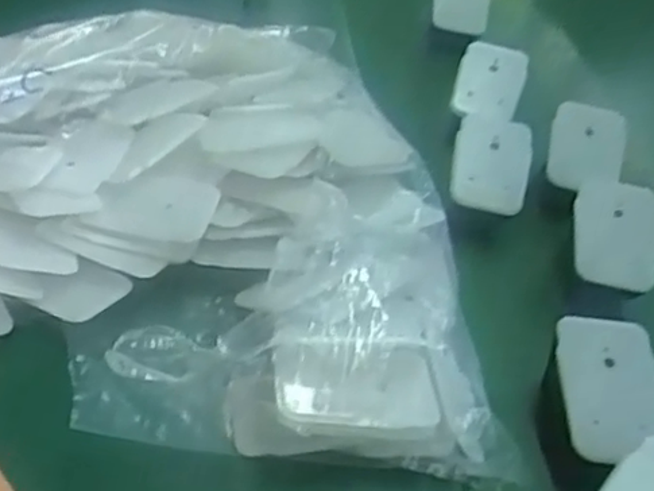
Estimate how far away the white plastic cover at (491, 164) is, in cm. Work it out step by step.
Endpoints: (501, 120), (482, 210)
Physical span ≈ 5.5 cm
Span in the image = √((501 − 482)² + (210 − 120)²) = 92 px
Focal length ≈ 870 px
Depth = focal length × physical span / span in the image = 870 × 5.5 / 92 = 52.0 cm
